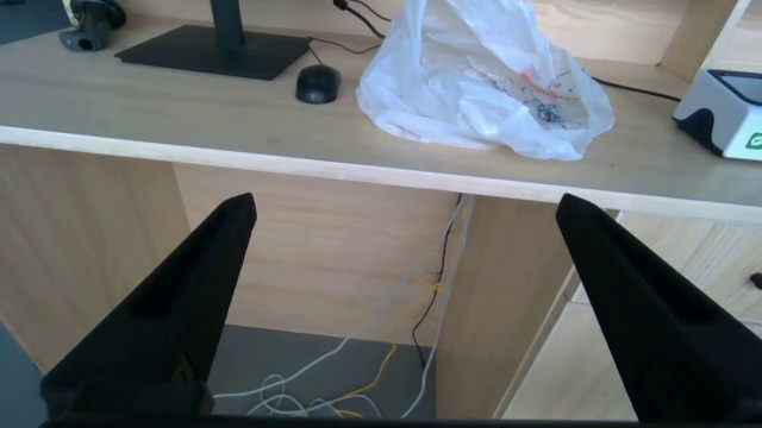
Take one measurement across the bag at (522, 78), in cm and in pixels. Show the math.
Actual span ≈ 28.4 cm
Edge pixels: (374, 57), (603, 90)
Span in the image = sqrt((603 - 374)^2 + (90 - 57)^2) = 231 px
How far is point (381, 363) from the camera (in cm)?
114.4
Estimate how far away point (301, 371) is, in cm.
112.4
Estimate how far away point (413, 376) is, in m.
1.121
